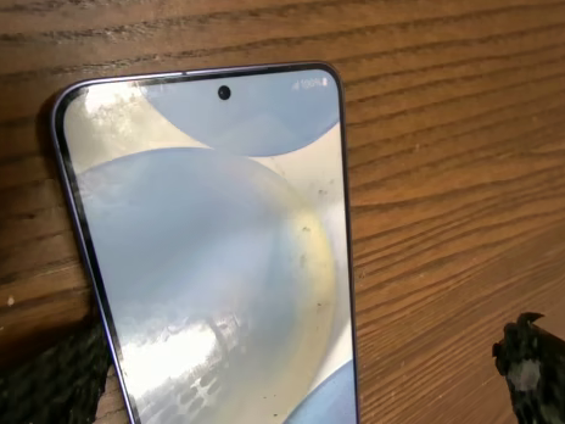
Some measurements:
to get to the phone at (x=202, y=150), which way does the gripper go and how far on each axis
A rough figure will do. -> left: 2 centimeters, up: 4 centimeters, forward: 2 centimeters
